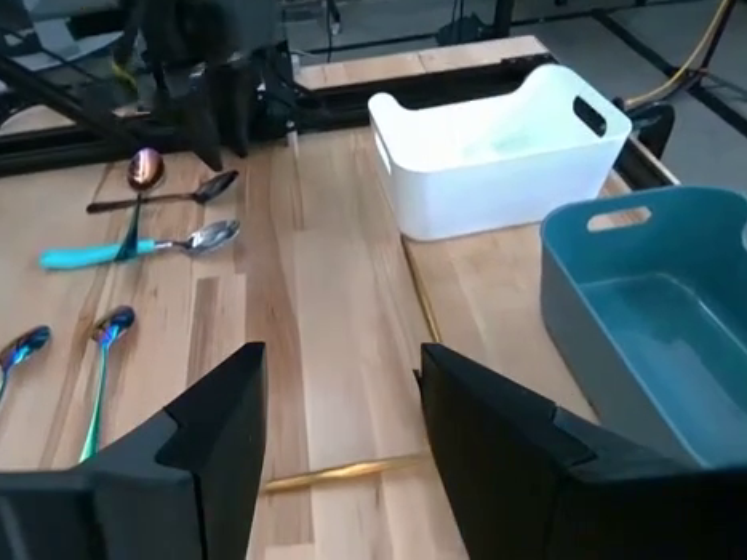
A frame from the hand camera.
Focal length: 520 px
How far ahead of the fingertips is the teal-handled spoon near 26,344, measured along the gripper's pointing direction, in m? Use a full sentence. Projected onto the approach axis, the distance from the fingertips to the teal-handled spoon near 26,344 comes to 0.272 metres.
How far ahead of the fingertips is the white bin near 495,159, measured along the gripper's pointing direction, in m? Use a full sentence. Projected onto the approach axis, the distance from the fingertips to the white bin near 495,159 comes to 0.316 metres.
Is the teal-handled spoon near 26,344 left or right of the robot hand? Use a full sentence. To reach the teal-handled spoon near 26,344, the hand has to go left.
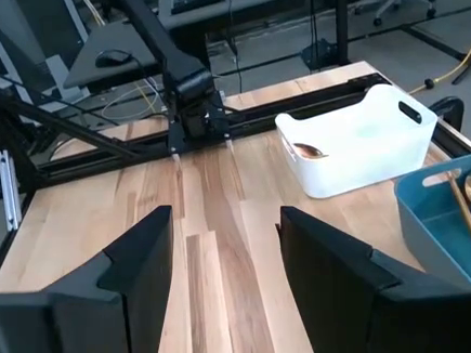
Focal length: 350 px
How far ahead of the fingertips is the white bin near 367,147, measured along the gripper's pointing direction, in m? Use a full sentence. Projected onto the approach axis, the distance from the fingertips to the white bin near 367,147 comes to 0.346 metres.
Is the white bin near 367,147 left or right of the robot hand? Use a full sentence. To reach the white bin near 367,147, the hand has to go right.
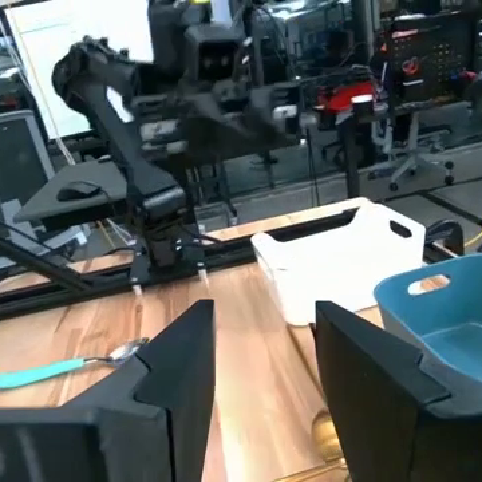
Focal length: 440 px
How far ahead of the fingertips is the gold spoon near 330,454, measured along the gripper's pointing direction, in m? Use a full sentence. Projected onto the approach axis, the distance from the fingertips to the gold spoon near 330,454 comes to 0.172 metres.
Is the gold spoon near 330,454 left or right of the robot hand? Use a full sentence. To reach the gold spoon near 330,454, the hand has to go right.
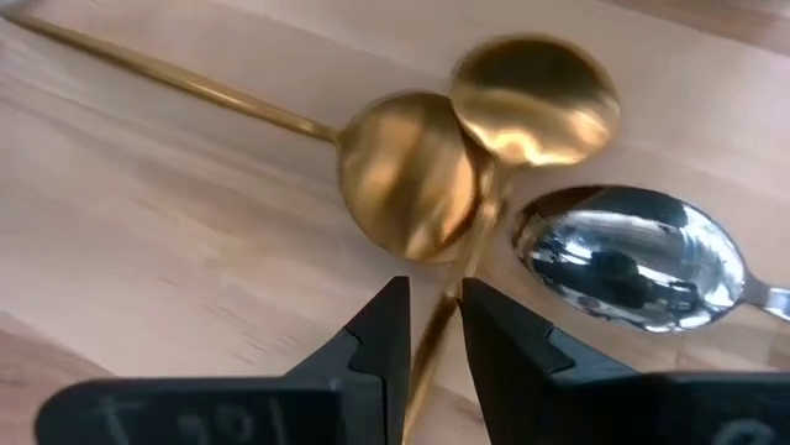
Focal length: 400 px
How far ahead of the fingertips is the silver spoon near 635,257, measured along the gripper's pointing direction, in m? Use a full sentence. Projected onto the approach axis, the distance from the fingertips to the silver spoon near 635,257 comes to 0.006 metres.
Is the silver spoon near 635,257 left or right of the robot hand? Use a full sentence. To reach the silver spoon near 635,257, the hand has to go right.
